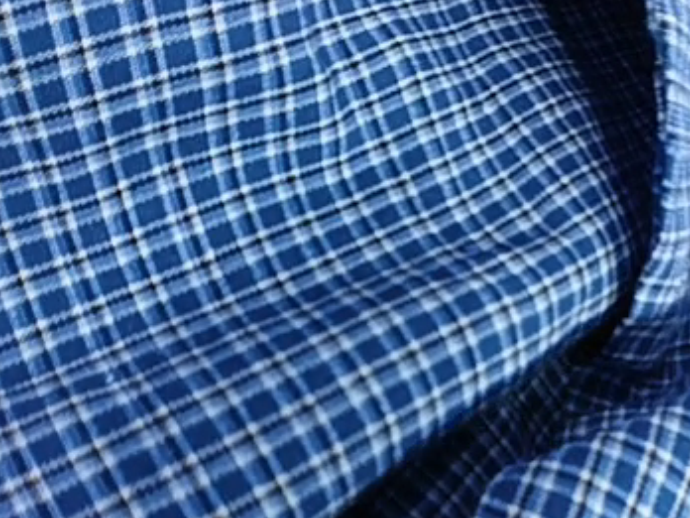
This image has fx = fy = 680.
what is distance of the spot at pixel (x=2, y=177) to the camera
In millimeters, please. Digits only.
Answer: 84
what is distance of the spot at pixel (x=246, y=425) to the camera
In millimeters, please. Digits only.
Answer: 84
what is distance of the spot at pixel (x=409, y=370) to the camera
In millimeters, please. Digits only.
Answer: 93
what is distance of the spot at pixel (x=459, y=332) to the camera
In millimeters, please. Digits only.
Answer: 97
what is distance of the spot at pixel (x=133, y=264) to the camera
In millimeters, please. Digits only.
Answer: 92
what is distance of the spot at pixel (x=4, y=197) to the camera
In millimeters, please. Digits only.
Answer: 85
